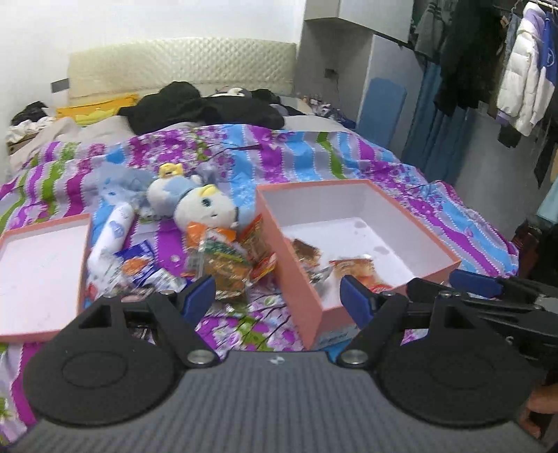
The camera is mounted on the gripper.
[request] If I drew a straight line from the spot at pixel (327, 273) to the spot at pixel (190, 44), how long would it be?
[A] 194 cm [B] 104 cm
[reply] [A] 194 cm
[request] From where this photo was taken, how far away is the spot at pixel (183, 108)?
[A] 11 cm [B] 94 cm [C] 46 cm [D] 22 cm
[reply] [B] 94 cm
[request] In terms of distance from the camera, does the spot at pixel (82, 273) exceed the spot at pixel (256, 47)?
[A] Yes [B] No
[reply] [B] No
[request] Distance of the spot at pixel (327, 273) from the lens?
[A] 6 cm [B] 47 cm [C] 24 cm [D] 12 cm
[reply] [B] 47 cm
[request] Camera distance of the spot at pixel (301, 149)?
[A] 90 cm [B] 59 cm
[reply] [A] 90 cm
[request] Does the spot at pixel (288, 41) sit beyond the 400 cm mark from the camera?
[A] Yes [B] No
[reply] [B] No
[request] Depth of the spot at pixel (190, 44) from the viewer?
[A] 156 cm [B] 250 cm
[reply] [A] 156 cm
